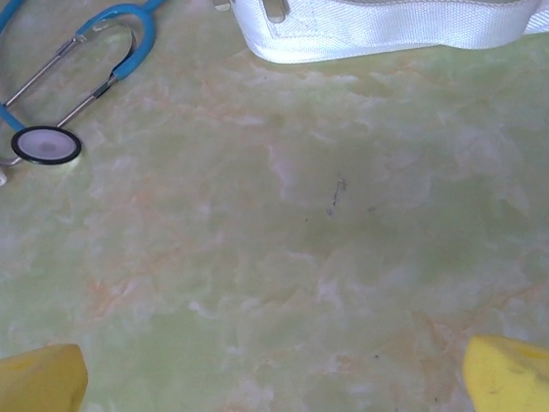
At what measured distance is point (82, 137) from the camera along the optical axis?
0.298 metres

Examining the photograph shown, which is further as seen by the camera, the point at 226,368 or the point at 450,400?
the point at 226,368

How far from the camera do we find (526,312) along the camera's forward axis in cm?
19.2

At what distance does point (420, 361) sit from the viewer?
7.69 inches

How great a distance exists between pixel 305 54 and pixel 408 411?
222 millimetres

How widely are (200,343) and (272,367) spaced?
0.046m

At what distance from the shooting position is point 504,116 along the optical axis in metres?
0.227

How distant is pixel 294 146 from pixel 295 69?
0.200ft

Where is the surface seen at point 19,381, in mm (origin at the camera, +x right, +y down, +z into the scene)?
(-49, 34, 71)

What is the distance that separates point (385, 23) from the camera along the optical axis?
0.699 ft

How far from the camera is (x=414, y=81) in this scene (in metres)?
0.248

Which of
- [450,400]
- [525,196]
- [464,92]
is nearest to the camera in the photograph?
[450,400]

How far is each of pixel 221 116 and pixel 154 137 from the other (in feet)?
0.176

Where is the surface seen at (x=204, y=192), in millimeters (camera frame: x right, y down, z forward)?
(-48, -9, 257)

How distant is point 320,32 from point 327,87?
0.121 feet

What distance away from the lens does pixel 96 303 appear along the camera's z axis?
0.812ft

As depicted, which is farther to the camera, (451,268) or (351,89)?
(351,89)

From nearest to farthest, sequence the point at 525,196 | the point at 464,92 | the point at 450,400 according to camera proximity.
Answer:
1. the point at 450,400
2. the point at 525,196
3. the point at 464,92

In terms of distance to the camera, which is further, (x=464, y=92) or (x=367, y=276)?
(x=464, y=92)

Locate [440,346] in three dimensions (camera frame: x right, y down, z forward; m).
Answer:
(0.085, 0.072, 0.195)

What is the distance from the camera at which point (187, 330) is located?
228 millimetres

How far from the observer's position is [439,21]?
205 mm

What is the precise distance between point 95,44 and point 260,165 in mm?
203
